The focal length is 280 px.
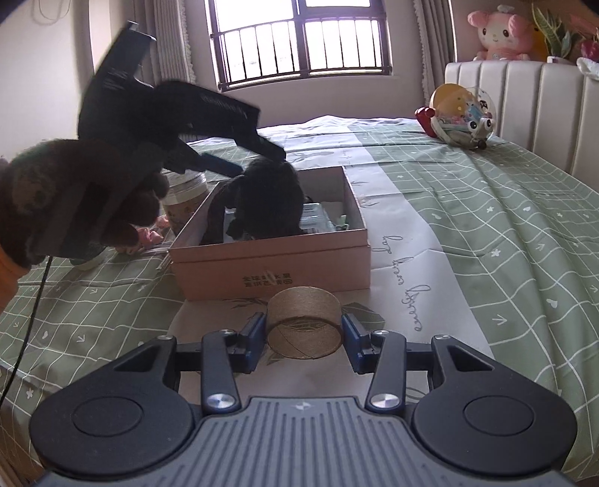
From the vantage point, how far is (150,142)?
166 mm

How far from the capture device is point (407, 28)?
59.61 inches

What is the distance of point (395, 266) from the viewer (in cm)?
29.0

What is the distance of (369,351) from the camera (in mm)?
92

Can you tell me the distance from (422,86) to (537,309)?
2.190 metres

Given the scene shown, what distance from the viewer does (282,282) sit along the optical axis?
0.268m

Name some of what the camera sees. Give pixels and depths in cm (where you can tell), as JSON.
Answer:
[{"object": "box", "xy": [277, 262], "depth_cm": 25.6}, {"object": "ribbed cardboard ring", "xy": [305, 325]}, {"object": "bed", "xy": [487, 225], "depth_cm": 32.3}]

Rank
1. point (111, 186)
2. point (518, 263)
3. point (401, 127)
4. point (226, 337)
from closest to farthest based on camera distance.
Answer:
point (226, 337) < point (111, 186) < point (518, 263) < point (401, 127)

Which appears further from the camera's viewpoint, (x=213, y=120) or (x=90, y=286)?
(x=90, y=286)

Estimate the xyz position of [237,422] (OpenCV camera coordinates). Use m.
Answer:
(-0.014, 0.036, 0.050)

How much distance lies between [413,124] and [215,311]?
111.5 cm

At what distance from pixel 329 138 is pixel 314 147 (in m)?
0.139

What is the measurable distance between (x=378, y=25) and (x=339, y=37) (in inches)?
13.36

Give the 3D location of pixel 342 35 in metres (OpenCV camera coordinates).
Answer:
(0.310, -1.709, 1.688)

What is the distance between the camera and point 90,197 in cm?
14.2

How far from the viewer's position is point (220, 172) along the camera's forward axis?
28.4 cm

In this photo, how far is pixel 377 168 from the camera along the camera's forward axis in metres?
0.570

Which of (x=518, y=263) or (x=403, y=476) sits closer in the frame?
(x=403, y=476)
